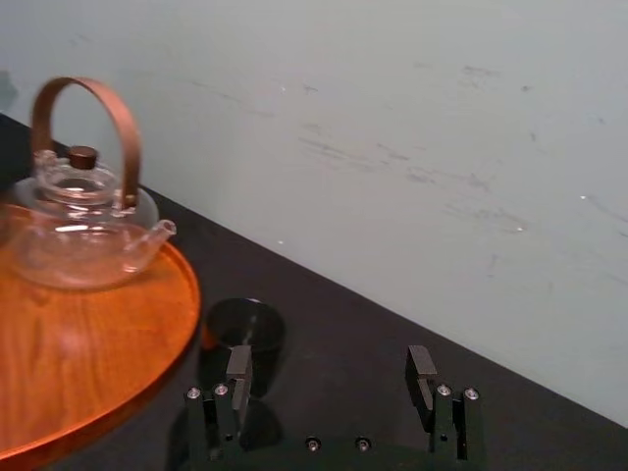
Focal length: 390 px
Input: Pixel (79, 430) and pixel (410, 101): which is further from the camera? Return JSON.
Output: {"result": "pixel (410, 101)"}
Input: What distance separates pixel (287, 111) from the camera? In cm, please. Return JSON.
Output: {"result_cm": 48.5}
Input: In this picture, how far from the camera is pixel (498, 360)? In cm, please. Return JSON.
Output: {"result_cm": 46.2}
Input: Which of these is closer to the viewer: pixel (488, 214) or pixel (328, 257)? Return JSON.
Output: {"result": "pixel (488, 214)"}
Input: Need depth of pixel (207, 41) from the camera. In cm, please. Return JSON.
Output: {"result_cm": 51.0}
